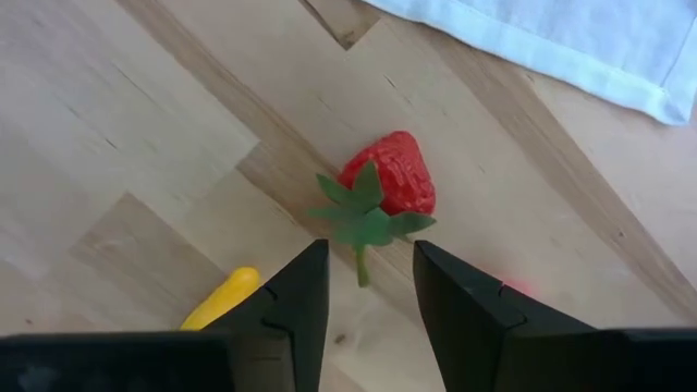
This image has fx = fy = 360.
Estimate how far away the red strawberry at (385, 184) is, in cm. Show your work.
Real size ≈ 2.6 cm
Edge pixels: (370, 144), (397, 212)
Size in pixels = √((397 − 370)² + (212 − 144)²) = 73 px
Depth = focal length × real size ÷ size in pixels = 360 × 2.6 ÷ 73 = 12.8 cm
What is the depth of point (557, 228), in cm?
15.3
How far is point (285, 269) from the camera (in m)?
0.083
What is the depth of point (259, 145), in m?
0.127
